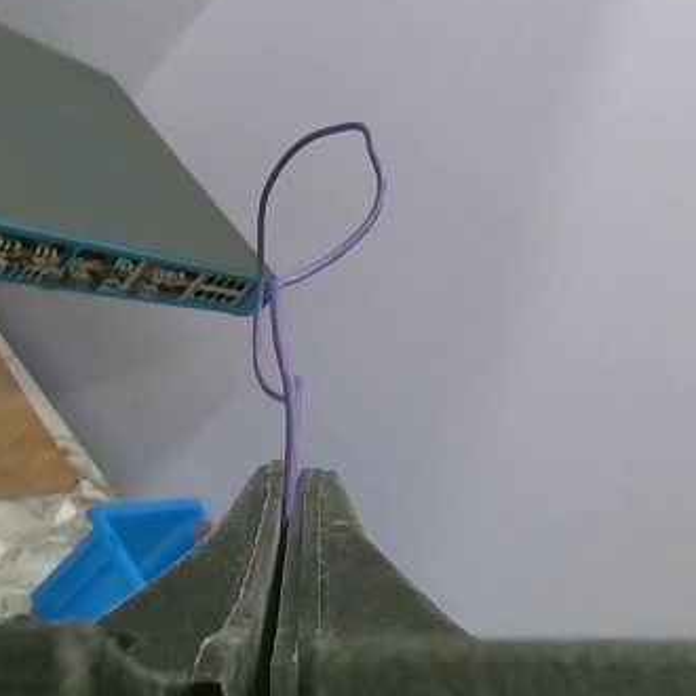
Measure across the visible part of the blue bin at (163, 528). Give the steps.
Real size ≈ 16.1 cm
Edge pixels: (33, 608), (184, 500)
Apparent size = sqrt((184 - 33)^2 + (608 - 500)^2) = 186 px
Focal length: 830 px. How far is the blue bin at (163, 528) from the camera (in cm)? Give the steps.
Depth = focal length * real size / apparent size = 830 * 16.1 / 186 = 71.8 cm
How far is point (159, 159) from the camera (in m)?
0.73
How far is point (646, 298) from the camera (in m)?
0.73
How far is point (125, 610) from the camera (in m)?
0.08
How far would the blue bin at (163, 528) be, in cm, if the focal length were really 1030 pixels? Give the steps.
Depth = focal length * real size / apparent size = 1030 * 16.1 / 186 = 89.2 cm
